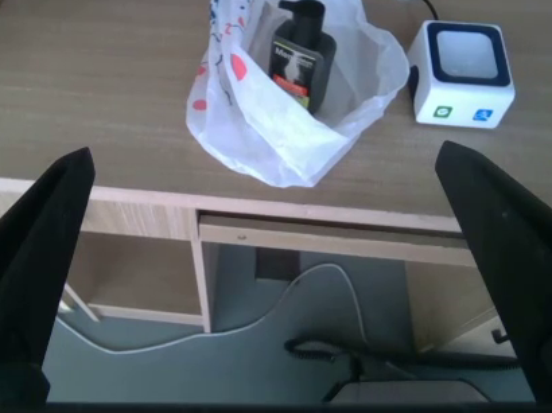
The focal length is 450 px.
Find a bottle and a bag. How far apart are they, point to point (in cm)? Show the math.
Bottle: pixel (304, 47), depth ≈ 43.9 cm
Bag: pixel (280, 144), depth ≈ 42.5 cm
Offset across the image ≈ 10.0 cm
Depth offset = 43.9 - 42.5 = 1.4 cm
Total distance = √(offset across the image² + depth offset²) = √(10.0² + 1.4²) = 10.1 cm
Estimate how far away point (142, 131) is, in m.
0.504
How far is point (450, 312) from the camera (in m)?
0.874
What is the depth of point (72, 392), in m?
0.990
